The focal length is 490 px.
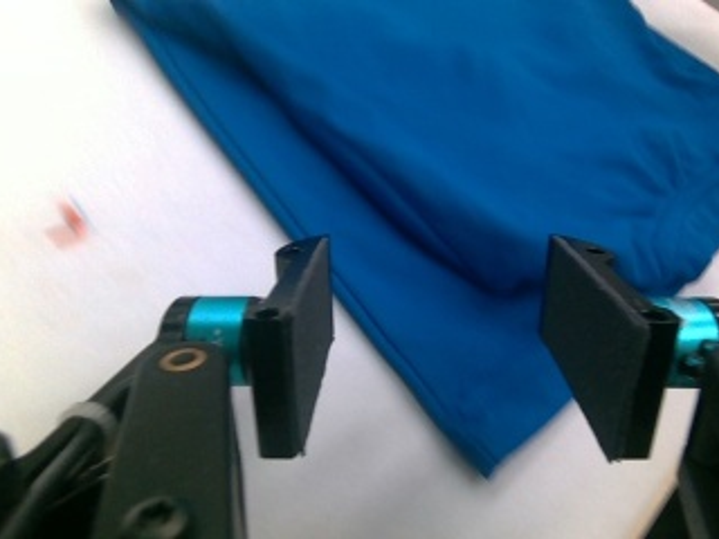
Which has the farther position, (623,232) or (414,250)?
(623,232)

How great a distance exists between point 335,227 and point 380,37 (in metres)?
0.114

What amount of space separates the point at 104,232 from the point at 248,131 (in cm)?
5.6

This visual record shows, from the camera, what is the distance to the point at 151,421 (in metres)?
0.059

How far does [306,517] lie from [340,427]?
0.021m

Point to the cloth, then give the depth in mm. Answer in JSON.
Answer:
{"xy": [502, 135], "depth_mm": 200}

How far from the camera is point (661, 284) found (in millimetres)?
181

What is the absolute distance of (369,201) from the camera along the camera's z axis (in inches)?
6.41

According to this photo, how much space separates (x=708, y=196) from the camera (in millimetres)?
222

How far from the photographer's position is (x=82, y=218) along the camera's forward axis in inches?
5.21

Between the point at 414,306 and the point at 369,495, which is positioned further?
the point at 414,306

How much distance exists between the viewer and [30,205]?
13.1 centimetres

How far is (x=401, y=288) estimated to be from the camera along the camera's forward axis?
0.470 feet

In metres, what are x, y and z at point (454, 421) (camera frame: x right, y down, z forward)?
(0.025, 0.039, 0.124)

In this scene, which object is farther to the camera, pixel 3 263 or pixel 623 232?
pixel 623 232

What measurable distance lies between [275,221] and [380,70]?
0.096m

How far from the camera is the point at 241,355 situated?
0.078 meters

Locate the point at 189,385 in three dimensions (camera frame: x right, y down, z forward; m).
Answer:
(-0.022, 0.015, 0.065)
